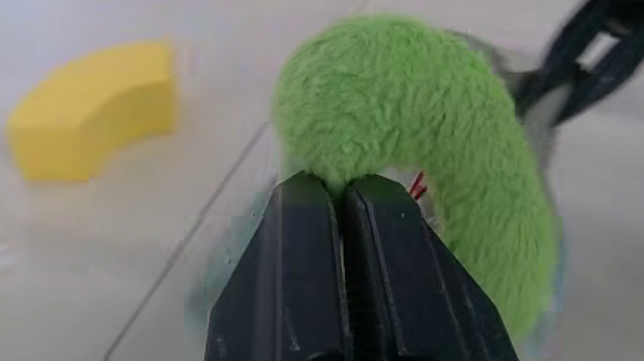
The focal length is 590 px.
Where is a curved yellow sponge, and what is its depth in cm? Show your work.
Pixel: (108, 99)
Opposite edges: (14, 158), (172, 66)
Span in pixels = √((172 - 14)² + (158 - 66)²) = 183 px
Physical span ≈ 11.7 cm
Distance = focal length × physical span / span in pixels = 590 × 11.7 / 183 = 37.7 cm
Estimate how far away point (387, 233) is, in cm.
7.5
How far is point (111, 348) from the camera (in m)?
0.303
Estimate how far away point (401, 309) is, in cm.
6.4
